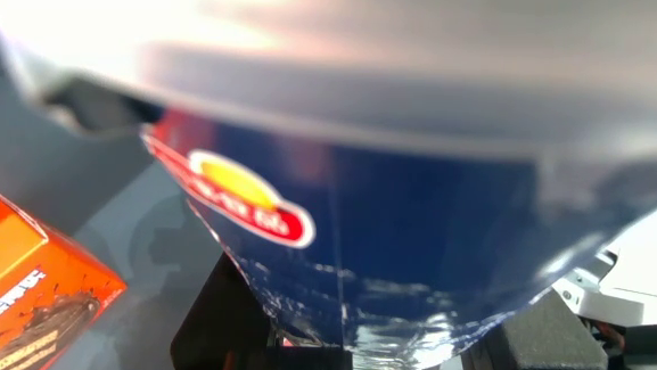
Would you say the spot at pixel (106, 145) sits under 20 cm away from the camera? No.
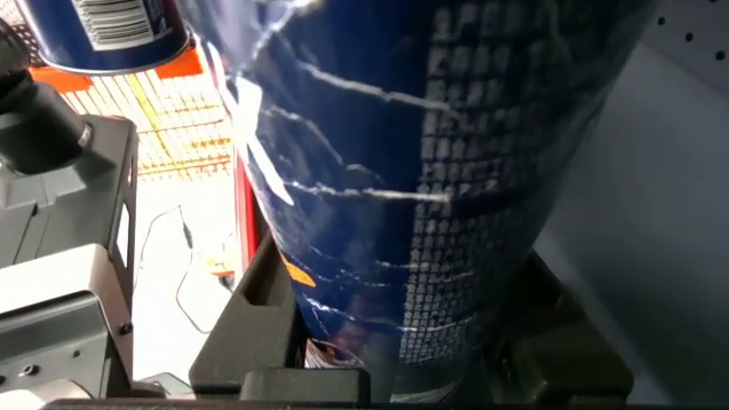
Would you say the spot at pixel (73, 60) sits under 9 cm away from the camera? No.
